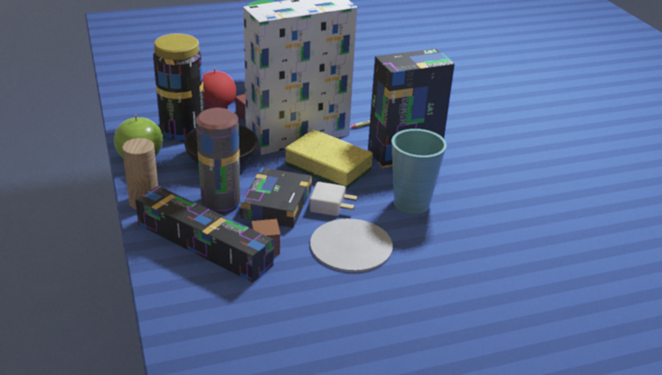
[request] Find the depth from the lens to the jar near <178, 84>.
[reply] 112.1 cm
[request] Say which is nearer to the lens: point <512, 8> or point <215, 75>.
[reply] point <215, 75>
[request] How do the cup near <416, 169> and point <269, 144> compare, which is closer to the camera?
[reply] the cup near <416, 169>
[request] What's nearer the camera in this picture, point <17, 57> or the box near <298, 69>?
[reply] the box near <298, 69>
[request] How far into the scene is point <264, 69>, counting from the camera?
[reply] 108.1 cm
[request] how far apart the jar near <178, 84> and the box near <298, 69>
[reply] 17.7 cm
